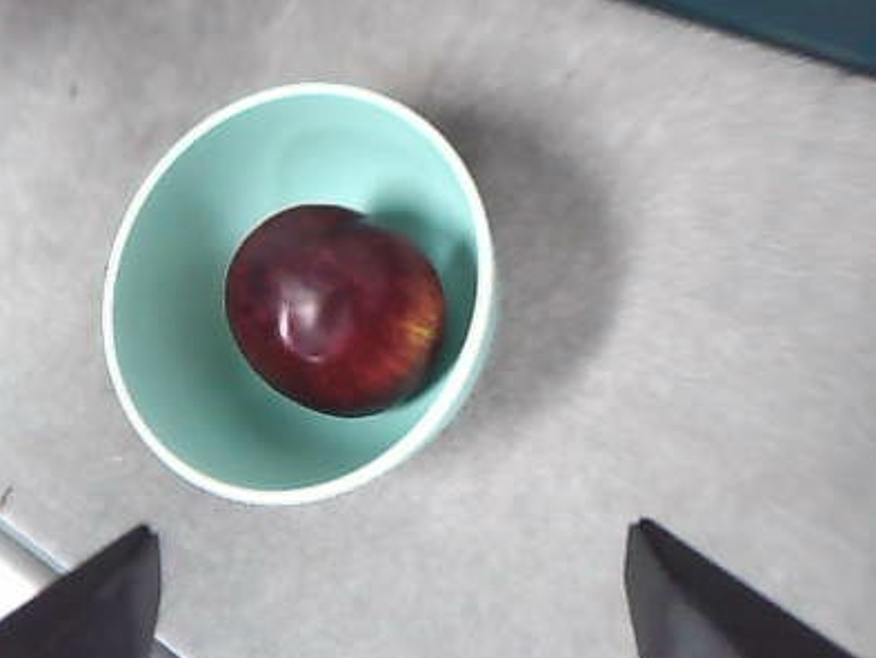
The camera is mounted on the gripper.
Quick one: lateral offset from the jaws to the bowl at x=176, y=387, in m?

Maybe 0.065 metres to the left.

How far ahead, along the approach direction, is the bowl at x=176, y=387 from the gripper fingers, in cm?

Estimated 17.2 centimetres.

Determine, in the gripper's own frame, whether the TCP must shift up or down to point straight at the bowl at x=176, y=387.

Go down.

